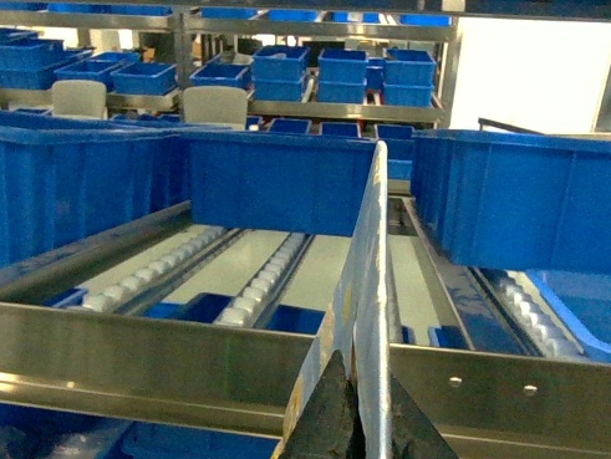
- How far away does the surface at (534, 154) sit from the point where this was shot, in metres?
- Looks like 0.568 metres.
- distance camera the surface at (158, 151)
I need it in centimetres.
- It's roughly 86.2 centimetres from the lens.
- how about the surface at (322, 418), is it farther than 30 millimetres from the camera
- Yep
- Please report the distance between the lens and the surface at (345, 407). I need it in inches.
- I'd say 3.1 inches.
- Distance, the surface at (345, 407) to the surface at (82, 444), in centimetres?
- Just about 118.2 centimetres.
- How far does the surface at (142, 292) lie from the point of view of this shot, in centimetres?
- Approximately 59.3 centimetres.
